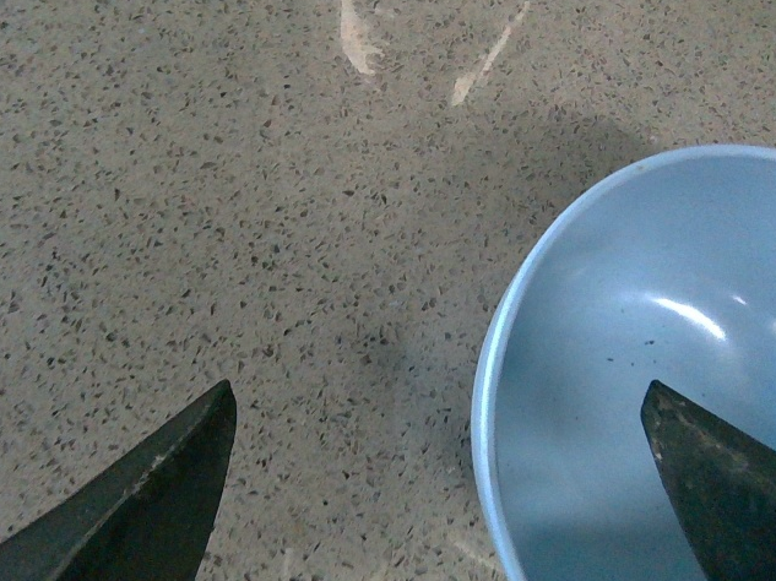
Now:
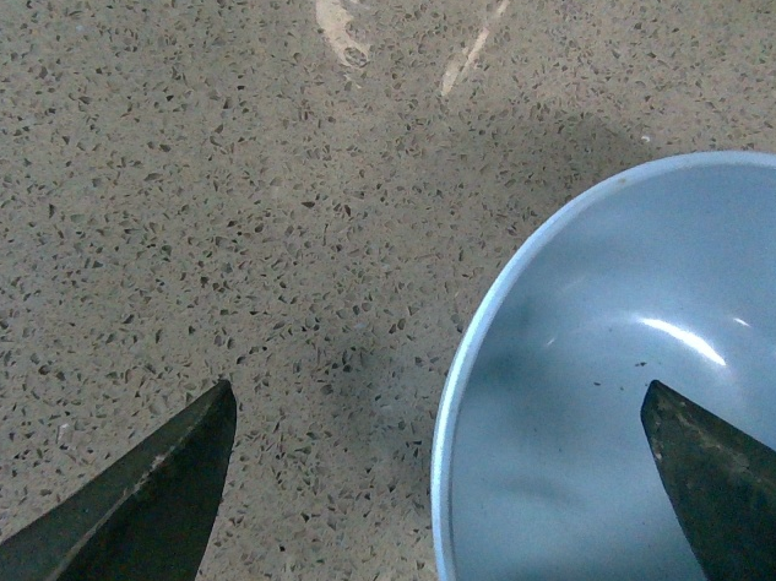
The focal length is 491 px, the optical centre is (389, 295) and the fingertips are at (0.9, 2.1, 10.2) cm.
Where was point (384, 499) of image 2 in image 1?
[417, 460]
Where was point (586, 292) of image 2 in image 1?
[601, 274]
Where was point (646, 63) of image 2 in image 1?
[654, 70]
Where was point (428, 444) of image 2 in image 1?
[457, 411]
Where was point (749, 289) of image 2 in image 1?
[749, 271]
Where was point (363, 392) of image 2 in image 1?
[398, 363]
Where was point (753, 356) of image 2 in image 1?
[753, 333]
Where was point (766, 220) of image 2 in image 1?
[764, 207]
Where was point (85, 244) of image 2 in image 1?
[147, 225]
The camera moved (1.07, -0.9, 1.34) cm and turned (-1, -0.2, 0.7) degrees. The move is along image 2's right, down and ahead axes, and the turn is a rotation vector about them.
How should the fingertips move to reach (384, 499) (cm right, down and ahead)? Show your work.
Match in image 1: (417, 460)
Lens distortion: small
Corrected for the turn = (417, 460) rotated by (1, 0.2, -0.7) degrees = (421, 450)
Shift in y = 450 - 499 = -49 px
Pixels from centre = 450 - 295 = 155 px
Depth = (focal length * move down - pixels from centre * move ahead) / shift = (491 * (-0.9) - 155 * 1.34) / (-49) = (-441.9 - 207.7) / (-49) = -649.6 / (-49) = 13.3 cm
Right of the camera = (x - centre x) * depth / focal length = (384 - 389) * 13.3 / 491 = -0.1 cm
Down from the camera = (y - centre y) * depth / focal length = (499 - 295) * 13.3 / 491 = 5.5 cm
From the fingertips = (right, down, depth) - fingertips = (-0.1, 5.5, 13.3) - (0.9, 2.1, 10.2) = (-1.0, 3.4, 3.1) cm
Between the fingers? no
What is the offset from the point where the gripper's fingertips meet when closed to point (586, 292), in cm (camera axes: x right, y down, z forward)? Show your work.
Match in image 1: (601, 274)
Lens distortion: small
Corrected for the turn = (601, 274) rotated by (1, 0.2, -0.7) degrees = (603, 263)
Shift in y = 263 - 292 = -29 px
Pixels from centre = 263 - 295 = -32 px
Depth = (focal length * move down - pixels from centre * move ahead) / shift = (491 * (-0.9) - (-32) * 1.34) / (-29) = (-441.9 - (-42.88)) / (-29) = -399.02 / (-29) = 13.8 cm
Right of the camera = (x - centre x) * depth / focal length = (586 - 389) * 13.8 / 491 = 5.5 cm
Down from the camera = (y - centre y) * depth / focal length = (292 - 295) * 13.8 / 491 = -0.1 cm
From the fingertips = (right, down, depth) - fingertips = (5.5, -0.1, 13.8) - (0.9, 2.1, 10.2) = (4.6, -2.2, 3.6) cm
Between the fingers? no
